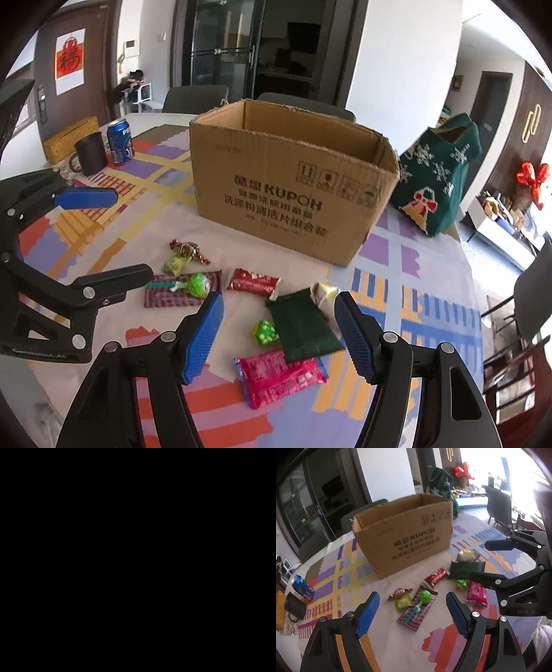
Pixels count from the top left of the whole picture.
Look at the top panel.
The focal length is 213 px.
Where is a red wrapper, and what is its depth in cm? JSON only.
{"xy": [254, 282], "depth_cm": 22.9}
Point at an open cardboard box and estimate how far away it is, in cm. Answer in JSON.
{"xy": [294, 185], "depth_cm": 21.5}
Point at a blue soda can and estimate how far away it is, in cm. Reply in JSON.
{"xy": [119, 141], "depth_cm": 36.5}
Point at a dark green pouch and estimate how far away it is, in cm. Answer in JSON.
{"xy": [303, 326], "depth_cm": 18.8}
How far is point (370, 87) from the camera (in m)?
0.975
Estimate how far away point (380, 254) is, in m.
0.306
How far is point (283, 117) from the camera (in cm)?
29.7
